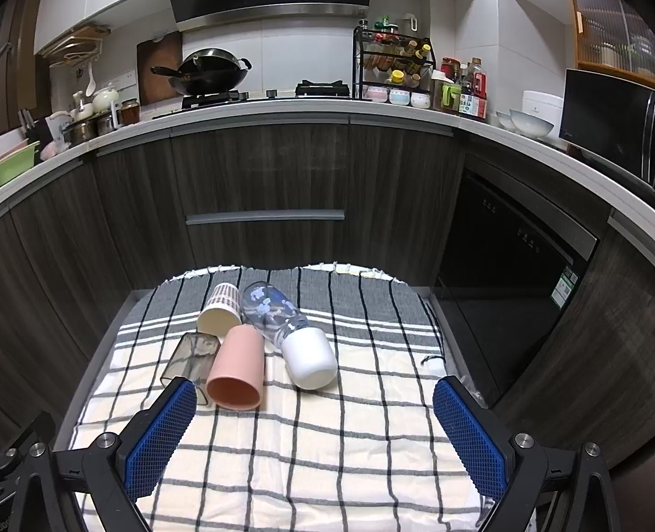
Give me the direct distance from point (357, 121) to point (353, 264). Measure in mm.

About 547 mm.

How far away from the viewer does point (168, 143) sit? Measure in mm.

About 812 mm.

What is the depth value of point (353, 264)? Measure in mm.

About 1130 mm.

